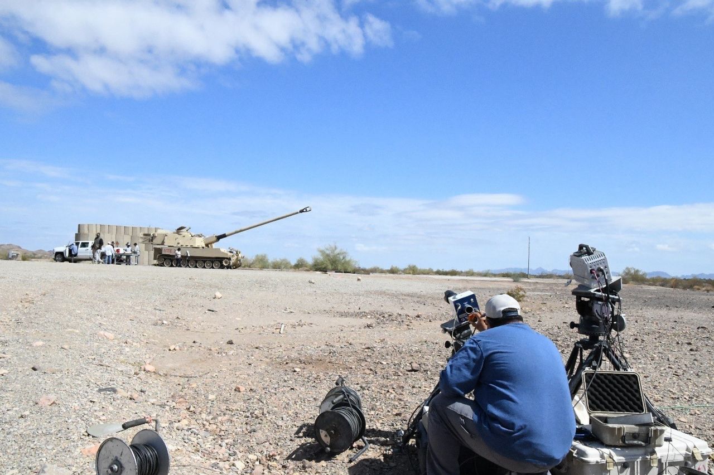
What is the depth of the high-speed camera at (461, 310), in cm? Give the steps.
Endpoints: (461, 292), (461, 324)
Real size ≈ 27.7 cm
Size in the image = 324 - 292 = 32 px
Focal length ≈ 580 px
Depth = focal length × real size / size in the image = 580 × 27.7 / 32 = 502.1 cm
